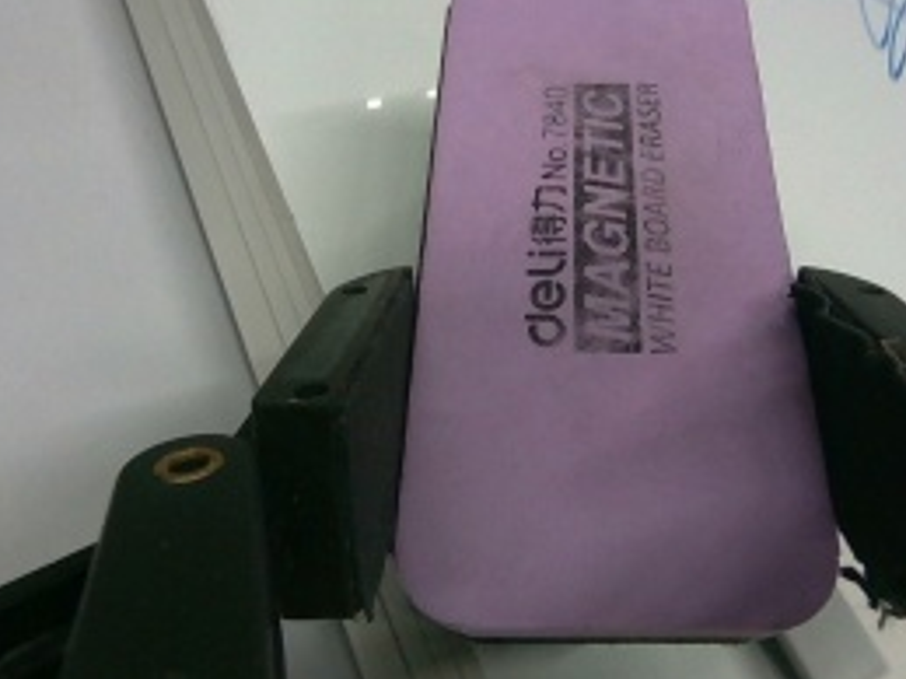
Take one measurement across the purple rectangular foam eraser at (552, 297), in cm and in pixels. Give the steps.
Actual span ≈ 4.7 cm
Endpoints: (421, 297), (785, 297)
Apparent span = 785 - 421 = 364 px
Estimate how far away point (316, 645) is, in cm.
12.3
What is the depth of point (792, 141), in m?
0.20
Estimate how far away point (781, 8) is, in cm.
23.4
